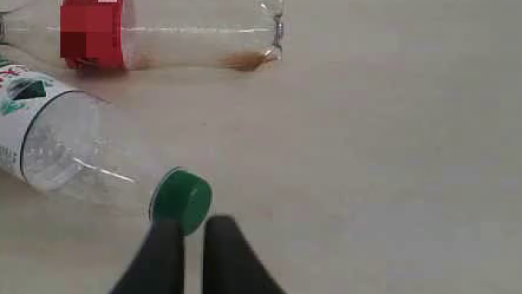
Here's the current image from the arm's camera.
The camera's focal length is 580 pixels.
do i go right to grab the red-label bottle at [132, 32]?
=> no
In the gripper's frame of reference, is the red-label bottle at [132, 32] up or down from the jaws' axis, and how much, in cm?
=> The gripper should go 3.0 cm down.
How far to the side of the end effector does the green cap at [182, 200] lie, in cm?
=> Probably 0.4 cm left.
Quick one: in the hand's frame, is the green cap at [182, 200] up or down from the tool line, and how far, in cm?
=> Move the gripper 7.8 cm down.
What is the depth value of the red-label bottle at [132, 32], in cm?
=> It's 43.8 cm away.
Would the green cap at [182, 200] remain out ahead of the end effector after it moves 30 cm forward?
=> no
